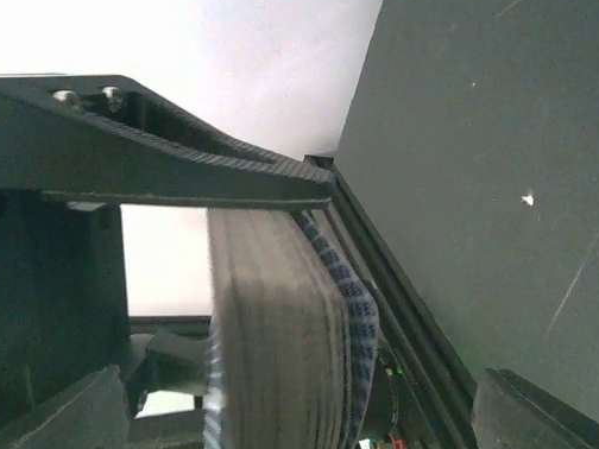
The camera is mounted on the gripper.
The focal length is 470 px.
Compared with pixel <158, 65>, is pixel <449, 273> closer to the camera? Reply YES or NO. YES.
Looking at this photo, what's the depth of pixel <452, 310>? Approximately 31.0 cm.
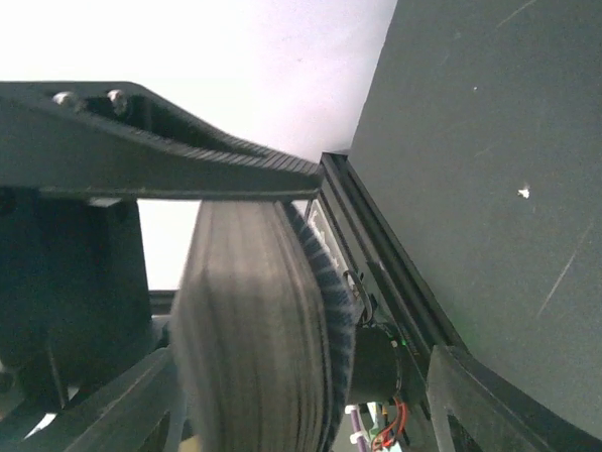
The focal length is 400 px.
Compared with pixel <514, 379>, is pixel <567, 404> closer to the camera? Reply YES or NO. YES.
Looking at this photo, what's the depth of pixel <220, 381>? Approximately 6.2 cm.
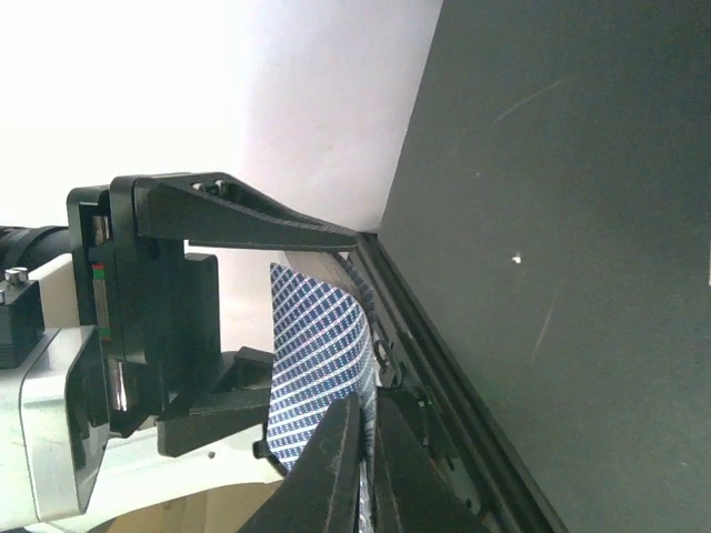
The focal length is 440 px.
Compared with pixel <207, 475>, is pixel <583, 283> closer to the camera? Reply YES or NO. YES.
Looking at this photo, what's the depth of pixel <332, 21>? Approximately 48.9 cm.
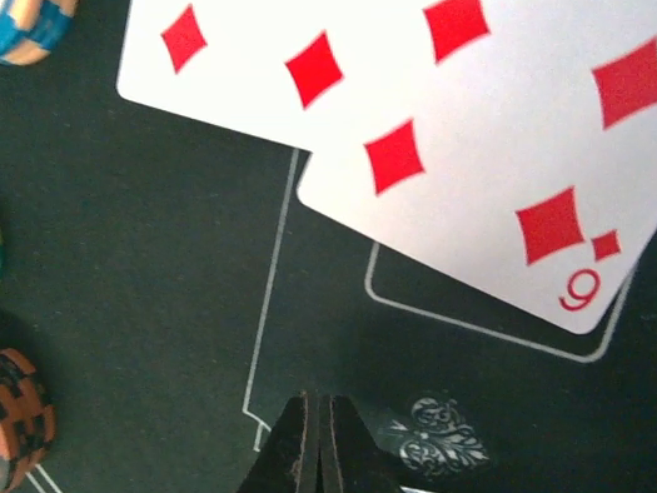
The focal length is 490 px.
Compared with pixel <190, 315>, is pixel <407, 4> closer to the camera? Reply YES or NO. YES.
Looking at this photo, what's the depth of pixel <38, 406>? Approximately 12.6 cm.
